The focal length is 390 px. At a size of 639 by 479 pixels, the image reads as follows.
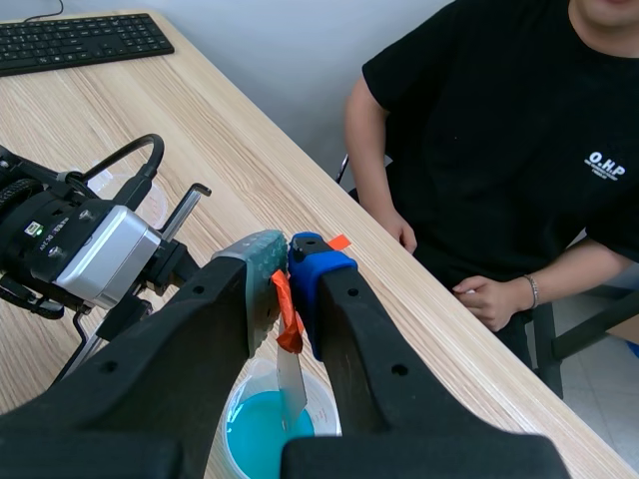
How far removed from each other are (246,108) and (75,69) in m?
0.275

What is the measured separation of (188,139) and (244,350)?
55.0 cm

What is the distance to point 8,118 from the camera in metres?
0.529

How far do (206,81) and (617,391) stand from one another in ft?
5.487

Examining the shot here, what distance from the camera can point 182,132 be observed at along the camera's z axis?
0.596 metres

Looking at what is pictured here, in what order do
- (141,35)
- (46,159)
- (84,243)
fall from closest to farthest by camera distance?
(84,243) → (46,159) → (141,35)

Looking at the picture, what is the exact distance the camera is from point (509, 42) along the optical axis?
57.0 centimetres

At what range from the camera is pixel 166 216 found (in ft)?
1.627

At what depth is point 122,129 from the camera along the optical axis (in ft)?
1.870

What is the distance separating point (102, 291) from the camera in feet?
0.583

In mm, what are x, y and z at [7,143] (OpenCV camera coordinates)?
(-417, -124, 505)

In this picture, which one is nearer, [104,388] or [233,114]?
[104,388]

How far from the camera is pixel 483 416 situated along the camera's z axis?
442mm

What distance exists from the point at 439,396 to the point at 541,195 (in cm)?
65.7

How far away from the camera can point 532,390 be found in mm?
477

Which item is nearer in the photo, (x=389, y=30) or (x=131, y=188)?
(x=131, y=188)

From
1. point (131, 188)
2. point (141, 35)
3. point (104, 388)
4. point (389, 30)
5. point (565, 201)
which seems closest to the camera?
point (104, 388)

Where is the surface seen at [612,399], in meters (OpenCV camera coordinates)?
(1.019, 0.576, 1.369)

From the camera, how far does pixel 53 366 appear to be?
0.366 metres

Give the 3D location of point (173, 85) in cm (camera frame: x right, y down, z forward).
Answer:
(-25.9, -25.9, 65.8)

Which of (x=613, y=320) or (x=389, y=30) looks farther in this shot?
(x=613, y=320)

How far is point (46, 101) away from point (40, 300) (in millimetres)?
485

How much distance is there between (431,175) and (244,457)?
1.762ft
